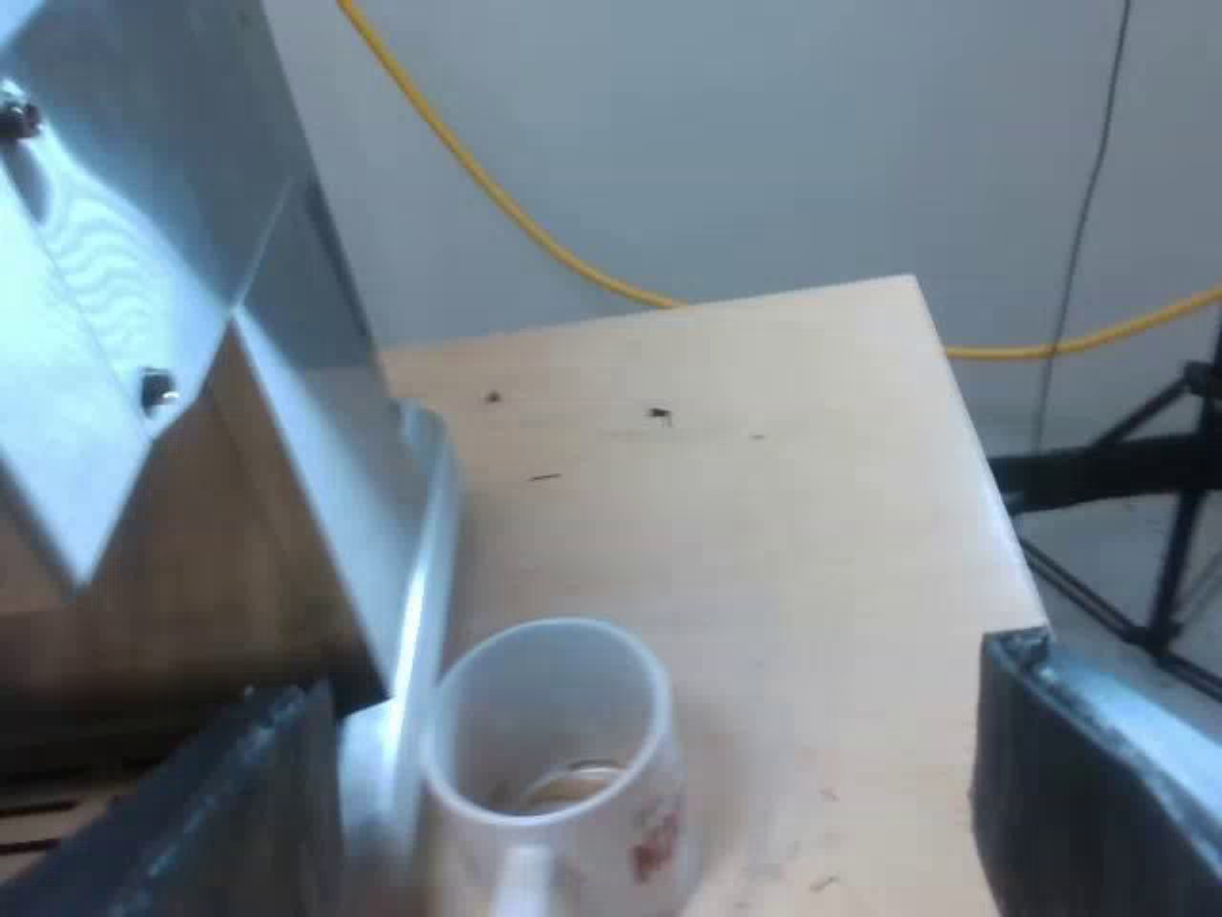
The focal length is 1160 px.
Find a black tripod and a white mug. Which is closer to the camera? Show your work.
Black tripod: pixel (1146, 478), depth ≈ 123.9 cm
White mug: pixel (554, 765), depth ≈ 42.8 cm
Compare the depths: 42.8 < 123.9
Answer: white mug
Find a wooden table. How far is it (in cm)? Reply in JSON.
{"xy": [764, 518], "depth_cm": 55.7}
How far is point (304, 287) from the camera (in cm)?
41.5
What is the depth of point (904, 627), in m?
0.50
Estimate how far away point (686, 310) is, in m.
0.69
